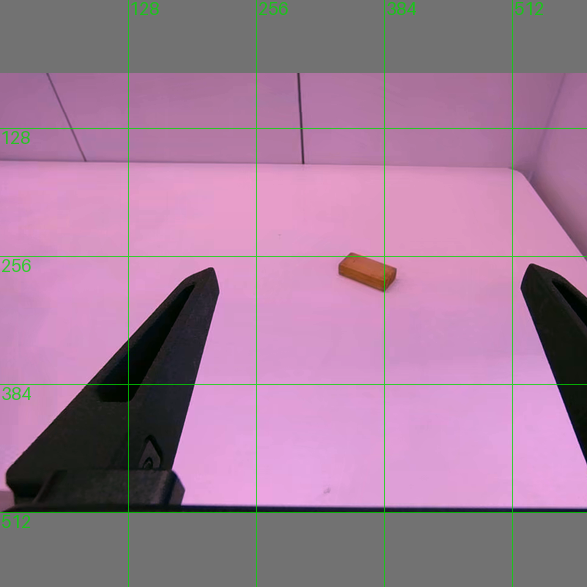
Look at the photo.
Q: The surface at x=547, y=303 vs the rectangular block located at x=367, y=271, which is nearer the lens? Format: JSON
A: {"result": "surface at x=547, y=303"}
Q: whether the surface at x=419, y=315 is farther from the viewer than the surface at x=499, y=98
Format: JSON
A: {"result": false}
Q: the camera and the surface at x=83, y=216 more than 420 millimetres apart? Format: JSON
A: {"result": true}
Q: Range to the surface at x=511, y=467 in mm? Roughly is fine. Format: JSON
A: {"result_mm": 258}
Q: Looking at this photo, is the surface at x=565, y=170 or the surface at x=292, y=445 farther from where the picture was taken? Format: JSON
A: {"result": "surface at x=565, y=170"}
